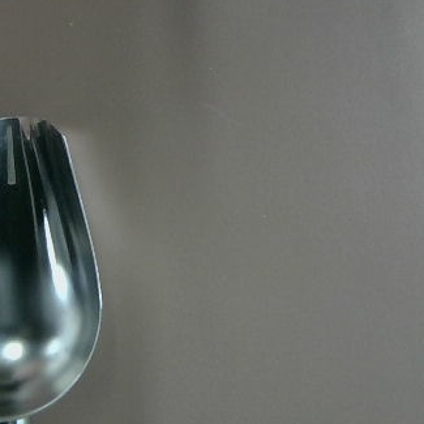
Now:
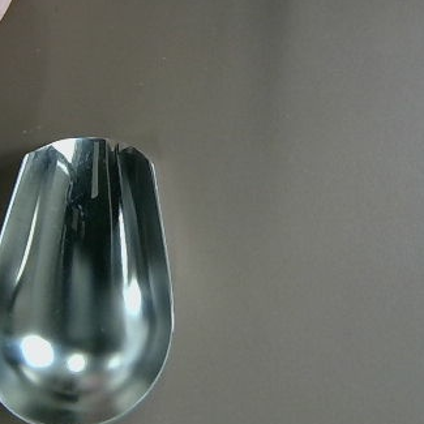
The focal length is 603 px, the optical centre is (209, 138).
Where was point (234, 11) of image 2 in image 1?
out of view
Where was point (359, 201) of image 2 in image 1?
[298, 149]
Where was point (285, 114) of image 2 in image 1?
[207, 66]
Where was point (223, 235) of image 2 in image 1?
[158, 203]
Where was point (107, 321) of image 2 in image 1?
[39, 307]
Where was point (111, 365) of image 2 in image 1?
[50, 351]
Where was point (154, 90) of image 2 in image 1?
[65, 60]
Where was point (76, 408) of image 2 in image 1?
[16, 397]
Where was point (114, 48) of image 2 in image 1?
[17, 21]
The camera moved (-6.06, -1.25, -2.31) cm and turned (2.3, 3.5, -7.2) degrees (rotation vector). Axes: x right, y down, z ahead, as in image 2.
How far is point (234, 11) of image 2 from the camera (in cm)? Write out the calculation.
Same point in image 1: out of view, so can't triangulate
Depth ≈ 34.7 cm
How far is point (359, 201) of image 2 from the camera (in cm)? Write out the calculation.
Same point in image 1: (298, 149)
Lens distortion: small
Without the rotation = (298, 149) rotated by (-2.3, -3.5, 7.2) degrees = (257, 182)
Disparity in x = 257 − 359 = -102 px
Pixels from centre = 257 − 209 = 48 px
Depth = (focal length × move right − pixels from centre × move ahead) ÷ disparity = (603 × (-6.06) − 48 × (-2.31)) ÷ (-102) = (-3654.18 − (-110.88)) ÷ (-102) = -3543.3 ÷ (-102) = 34.7 cm
